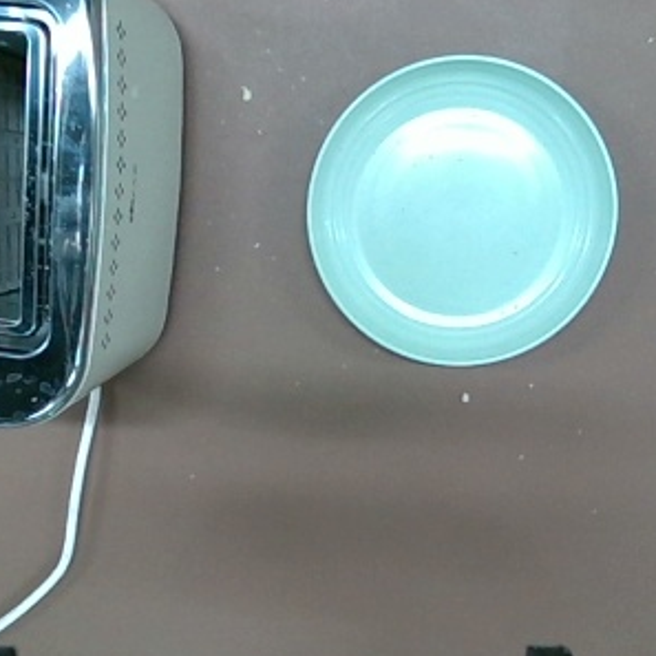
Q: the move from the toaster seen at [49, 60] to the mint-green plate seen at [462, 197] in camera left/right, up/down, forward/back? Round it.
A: 0.22 m to the right / 0.04 m down / 0.17 m forward
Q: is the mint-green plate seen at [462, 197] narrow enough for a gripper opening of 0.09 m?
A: no
